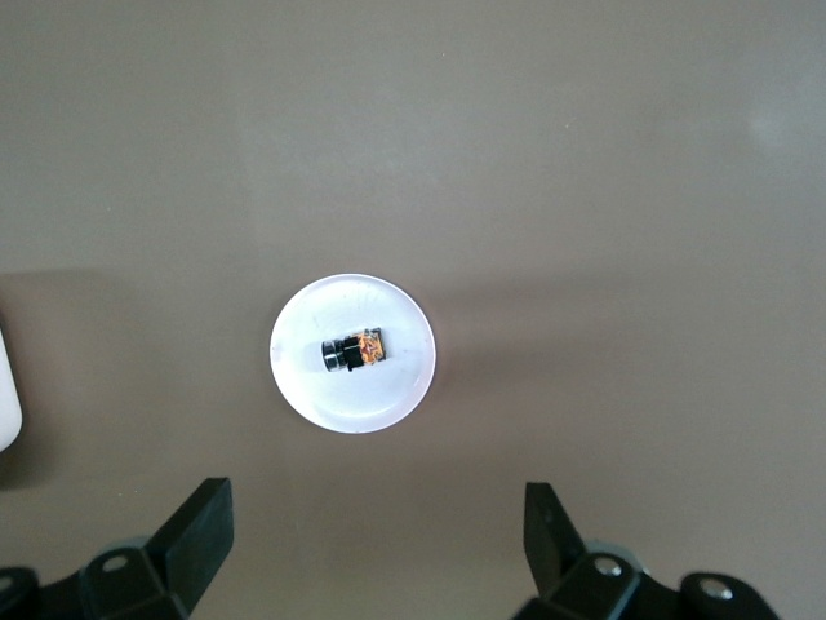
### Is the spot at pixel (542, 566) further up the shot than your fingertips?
no

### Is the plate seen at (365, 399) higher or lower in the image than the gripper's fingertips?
higher

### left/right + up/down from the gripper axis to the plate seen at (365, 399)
left by 4.4 cm; down by 9.1 cm

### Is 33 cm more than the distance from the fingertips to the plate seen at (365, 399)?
no

